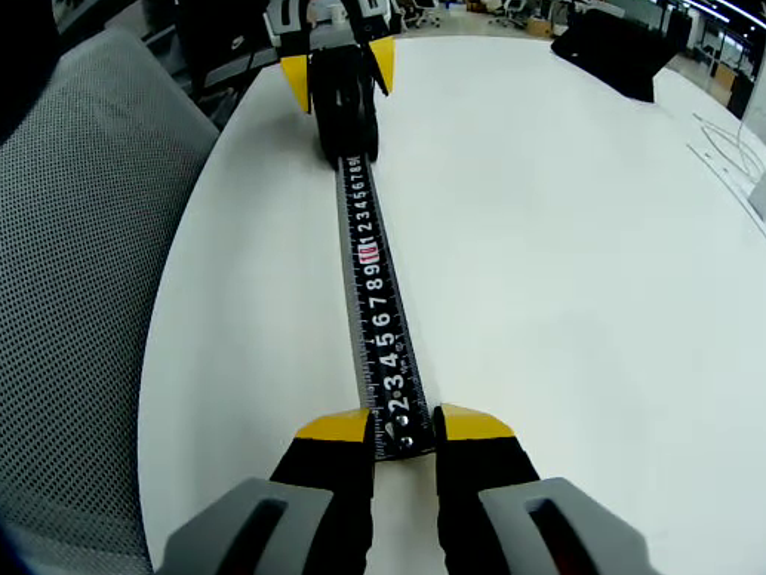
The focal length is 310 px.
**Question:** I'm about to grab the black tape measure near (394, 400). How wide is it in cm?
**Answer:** 2.4

